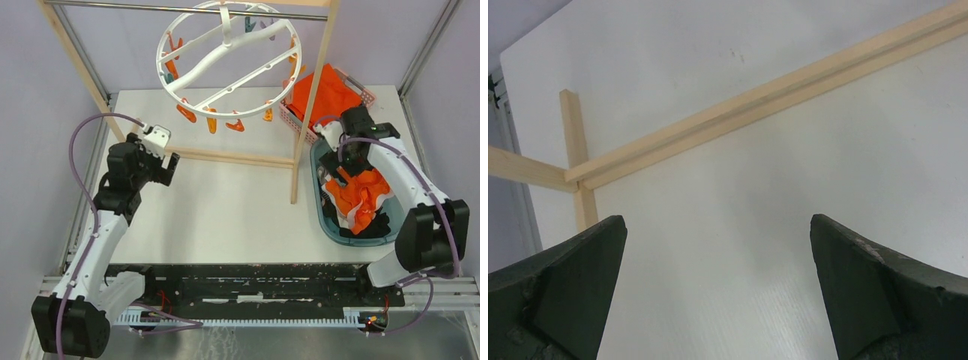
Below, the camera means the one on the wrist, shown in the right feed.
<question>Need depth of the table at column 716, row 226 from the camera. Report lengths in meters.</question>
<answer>~0.346 meters</answer>
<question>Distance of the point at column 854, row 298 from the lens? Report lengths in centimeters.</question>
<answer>~10.1 centimeters</answer>
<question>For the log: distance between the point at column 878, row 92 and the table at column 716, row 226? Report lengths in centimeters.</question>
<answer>~21.4 centimeters</answer>
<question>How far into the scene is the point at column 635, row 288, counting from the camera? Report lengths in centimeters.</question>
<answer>~35.9 centimeters</answer>
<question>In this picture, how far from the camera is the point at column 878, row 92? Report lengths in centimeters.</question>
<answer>~32.5 centimeters</answer>
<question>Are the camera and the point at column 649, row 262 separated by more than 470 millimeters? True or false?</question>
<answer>False</answer>
